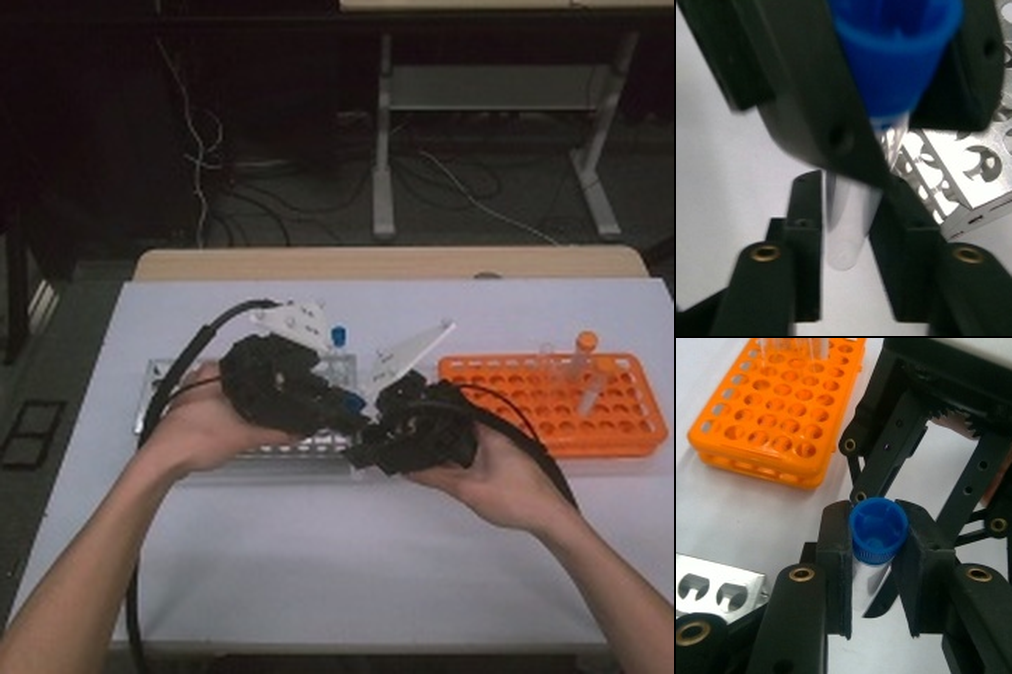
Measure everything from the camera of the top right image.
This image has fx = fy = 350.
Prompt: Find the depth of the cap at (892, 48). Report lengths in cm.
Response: The cap at (892, 48) sits about 5.2 centimetres away.

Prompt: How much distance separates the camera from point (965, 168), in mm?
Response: Point (965, 168) sits about 161 millimetres away.

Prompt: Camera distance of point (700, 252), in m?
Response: Close to 0.217 metres.

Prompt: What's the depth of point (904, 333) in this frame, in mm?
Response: Roughly 198 millimetres from the viewpoint.

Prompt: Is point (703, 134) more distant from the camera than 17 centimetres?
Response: Yes

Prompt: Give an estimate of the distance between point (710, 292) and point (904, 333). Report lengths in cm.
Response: roughly 11.9 centimetres

